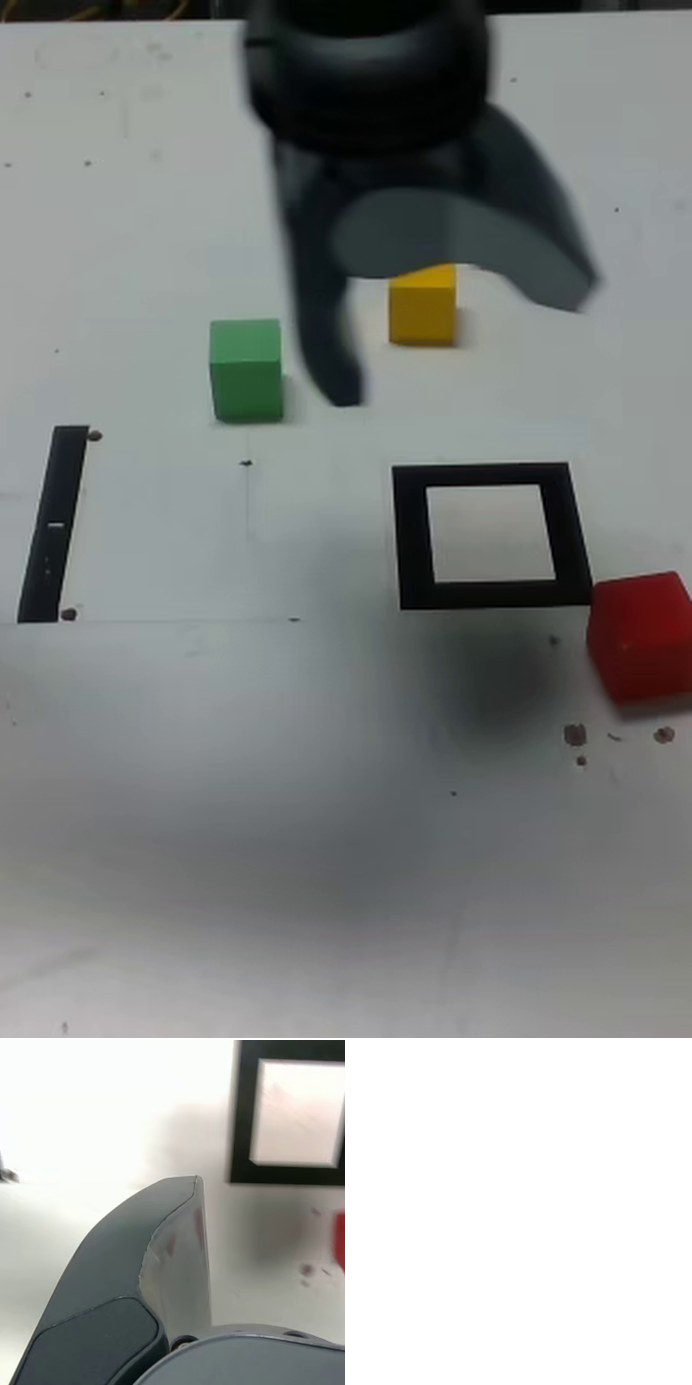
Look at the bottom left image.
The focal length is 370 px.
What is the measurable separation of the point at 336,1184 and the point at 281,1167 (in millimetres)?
46

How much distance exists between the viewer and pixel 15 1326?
0.356 metres

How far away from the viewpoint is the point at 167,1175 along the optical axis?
0.278 metres

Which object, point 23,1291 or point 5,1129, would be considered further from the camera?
point 23,1291

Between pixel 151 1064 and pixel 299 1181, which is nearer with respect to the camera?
pixel 151 1064

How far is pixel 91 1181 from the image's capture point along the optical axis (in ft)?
0.933

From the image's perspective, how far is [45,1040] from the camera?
24.2 cm

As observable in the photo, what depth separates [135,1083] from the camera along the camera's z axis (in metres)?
0.250

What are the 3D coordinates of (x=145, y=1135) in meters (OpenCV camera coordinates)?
(-0.019, -0.055, 0.266)

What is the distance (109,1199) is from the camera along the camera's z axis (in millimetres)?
291

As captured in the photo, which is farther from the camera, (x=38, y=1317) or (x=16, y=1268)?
(x=38, y=1317)

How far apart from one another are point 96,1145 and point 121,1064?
5.9cm

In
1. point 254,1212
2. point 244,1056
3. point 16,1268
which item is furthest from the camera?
point 16,1268

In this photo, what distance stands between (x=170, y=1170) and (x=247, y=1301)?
141 millimetres

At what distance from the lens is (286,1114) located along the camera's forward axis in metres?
0.252

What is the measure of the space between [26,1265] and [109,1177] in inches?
4.47

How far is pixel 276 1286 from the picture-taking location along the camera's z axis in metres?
0.318

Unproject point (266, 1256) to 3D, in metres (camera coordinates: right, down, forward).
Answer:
(0.079, 0.037, 0.305)

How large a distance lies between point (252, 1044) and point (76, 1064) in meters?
0.116

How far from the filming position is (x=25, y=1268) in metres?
0.325

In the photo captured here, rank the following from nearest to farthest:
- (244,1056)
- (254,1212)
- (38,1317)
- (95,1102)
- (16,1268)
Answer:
1. (244,1056)
2. (95,1102)
3. (254,1212)
4. (16,1268)
5. (38,1317)

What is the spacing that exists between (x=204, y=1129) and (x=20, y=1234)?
0.567 ft

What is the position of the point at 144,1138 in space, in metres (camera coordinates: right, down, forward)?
(-0.020, -0.053, 0.267)
